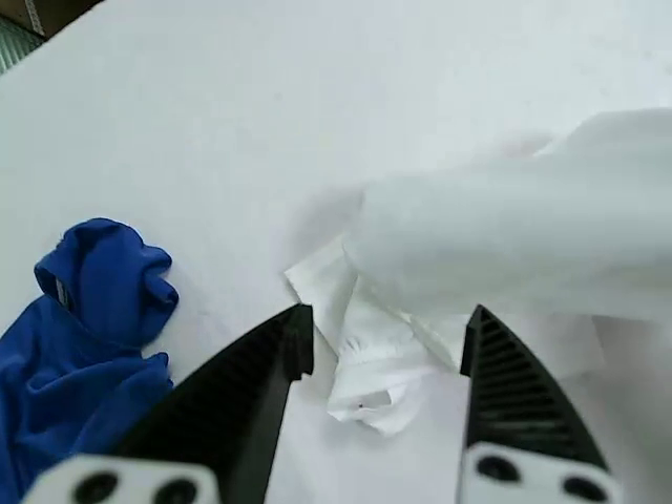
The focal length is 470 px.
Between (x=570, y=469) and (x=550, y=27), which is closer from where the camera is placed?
(x=570, y=469)

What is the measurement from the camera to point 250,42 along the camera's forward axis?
0.36 m

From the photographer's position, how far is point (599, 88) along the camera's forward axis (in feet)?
0.97

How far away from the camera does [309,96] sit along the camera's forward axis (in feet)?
1.12

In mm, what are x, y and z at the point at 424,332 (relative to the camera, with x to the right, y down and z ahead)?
(56, 51, 301)

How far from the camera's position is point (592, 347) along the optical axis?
28.2 centimetres

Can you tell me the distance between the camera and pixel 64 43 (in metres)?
0.40

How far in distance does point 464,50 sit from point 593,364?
8.47 inches

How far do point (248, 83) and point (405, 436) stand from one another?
0.891 ft

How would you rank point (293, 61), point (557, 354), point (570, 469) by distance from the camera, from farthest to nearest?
point (293, 61), point (557, 354), point (570, 469)

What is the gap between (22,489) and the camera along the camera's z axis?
316 mm

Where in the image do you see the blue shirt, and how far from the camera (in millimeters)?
(89, 315), 326 millimeters

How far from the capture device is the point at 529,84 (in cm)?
30.6

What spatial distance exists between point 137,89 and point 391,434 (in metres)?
0.32

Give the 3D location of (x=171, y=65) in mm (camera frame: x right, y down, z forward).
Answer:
(-129, -146, 373)

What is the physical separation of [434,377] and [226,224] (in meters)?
0.18

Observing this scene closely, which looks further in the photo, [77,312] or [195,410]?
[77,312]

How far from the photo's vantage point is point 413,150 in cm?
32.0
